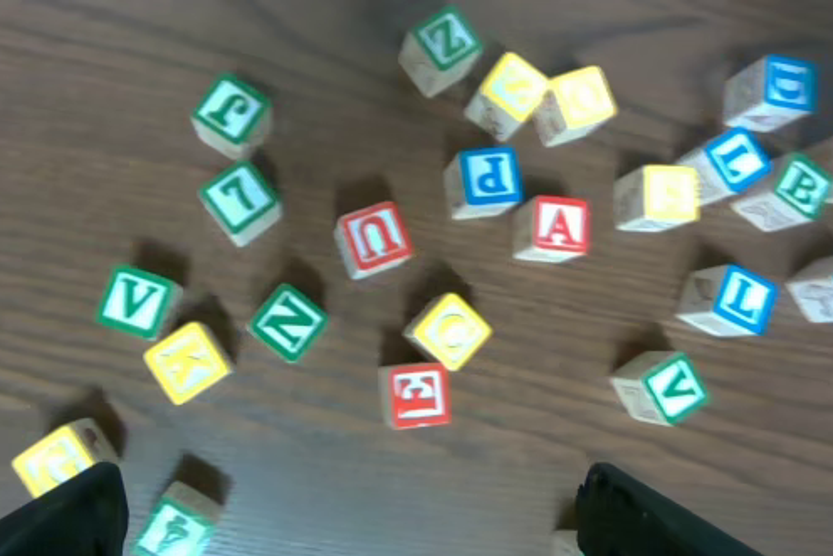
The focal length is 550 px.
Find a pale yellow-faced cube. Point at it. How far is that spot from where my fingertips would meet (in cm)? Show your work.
Where the fingertips would meet: pixel (342, 496), depth ≈ 9.5 cm
Pale yellow-faced cube: pixel (506, 99), depth ≈ 29.2 cm
Ahead = object depth - fingertip depth = 29.2 - 9.5 = 19.7 cm
Right of the fingertips ≈ 8.6 cm
Down from the fingertips ≈ -14.2 cm
Distance = √(ahead² + right² + down²) = √(19.7² + 8.6² + (-14.2)²) = 25.8 cm
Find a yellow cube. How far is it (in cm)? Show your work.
Position in the image: (185, 360)
Edge pixels: (160, 381), (217, 343)
Apparent size = √((217 - 160)² + (381 - 343)²) = 69 px
True size ≈ 3.2 cm
Distance = focal length × true size / apparent size = 550 × 3.2 / 69 = 25.5 cm
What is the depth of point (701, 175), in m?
0.310
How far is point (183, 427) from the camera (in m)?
0.289
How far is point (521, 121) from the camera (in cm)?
29.3
